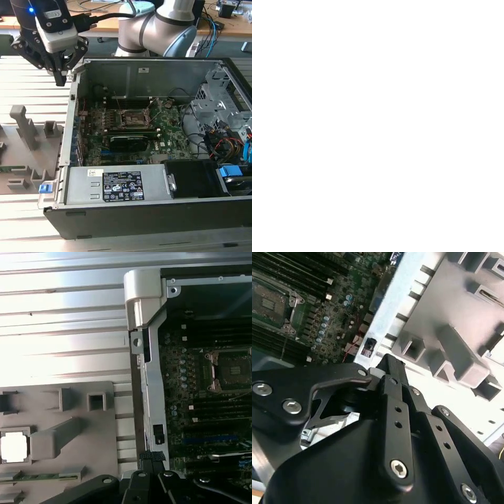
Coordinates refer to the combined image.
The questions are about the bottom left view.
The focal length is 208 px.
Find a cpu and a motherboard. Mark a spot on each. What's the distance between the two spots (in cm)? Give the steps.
Cpu: at (13, 446), depth ~ 34.5 cm
Motherboard: at (231, 371), depth ~ 35.9 cm
Offset in the image plane ~ 39.2 cm
Depth offset = 35.9 - 34.5 = 1.4 cm
Distance = sqrt(offset in the image plane**2 + depth offset**2) = sqrt(39.2**2 + 1.4**2) = 39.2 cm
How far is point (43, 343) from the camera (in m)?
0.374
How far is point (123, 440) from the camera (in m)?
0.370
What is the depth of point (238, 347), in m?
0.362
